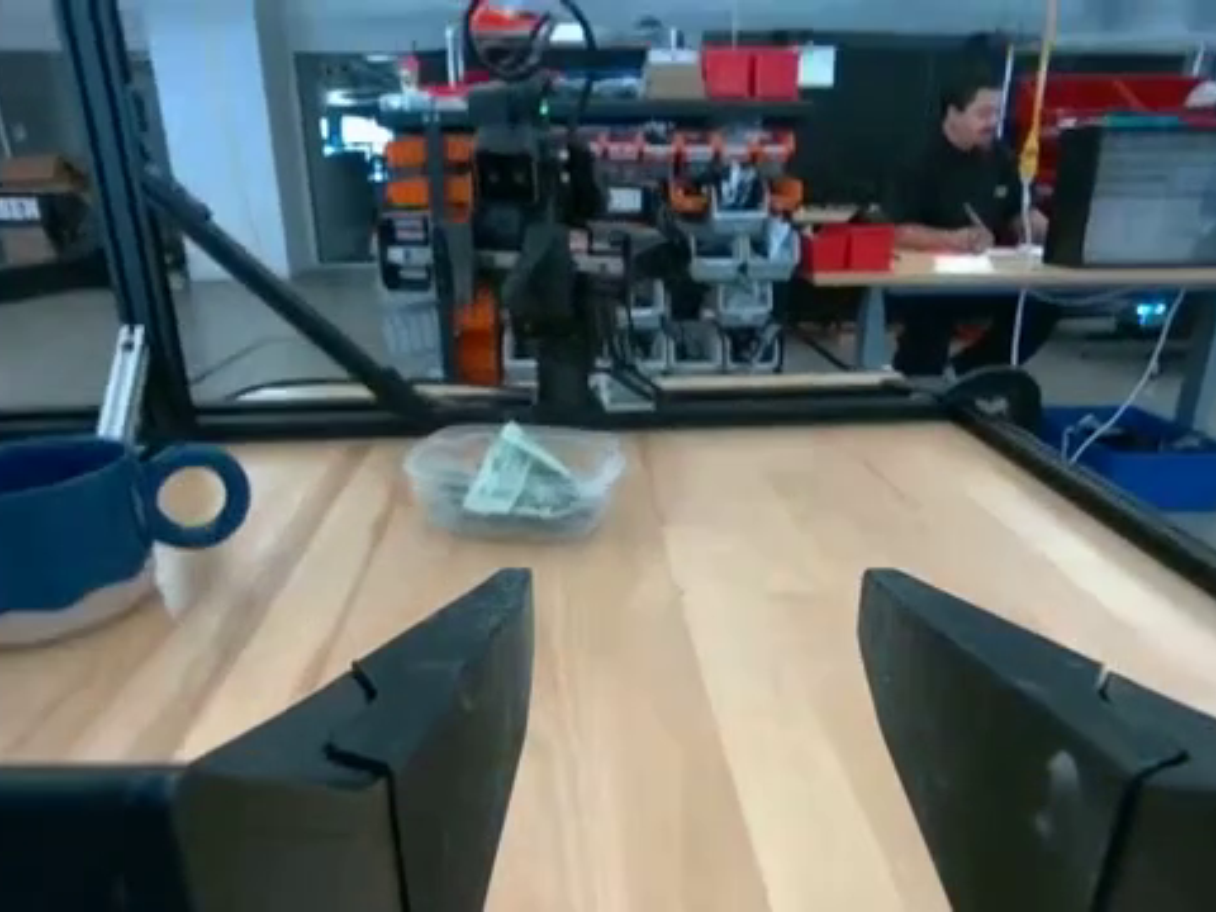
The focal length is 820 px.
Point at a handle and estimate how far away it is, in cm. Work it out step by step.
Location: (181, 457)
Edges: (196, 444), (196, 548)
Size in the image = 548 - 444 = 104 px
Physical size ≈ 6.3 cm
Distance = focal length × physical size / size in the image = 820 × 6.3 / 104 = 49.7 cm
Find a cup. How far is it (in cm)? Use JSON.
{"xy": [39, 523], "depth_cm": 41.0}
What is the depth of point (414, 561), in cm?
51.6
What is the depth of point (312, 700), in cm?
6.9
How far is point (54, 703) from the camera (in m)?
0.38
